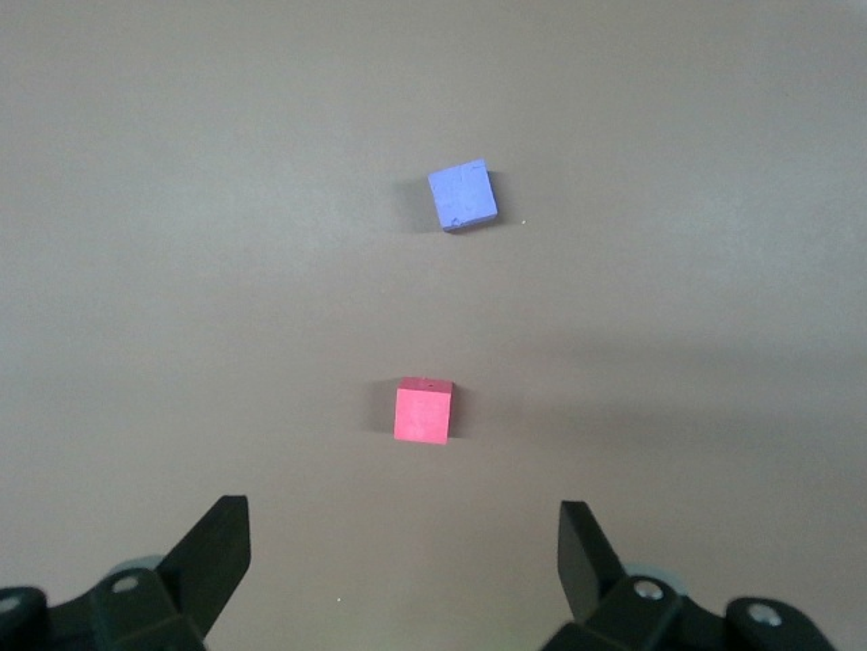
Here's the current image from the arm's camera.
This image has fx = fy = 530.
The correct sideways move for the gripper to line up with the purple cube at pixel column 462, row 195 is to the right.
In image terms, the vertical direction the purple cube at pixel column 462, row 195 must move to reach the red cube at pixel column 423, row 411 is down.
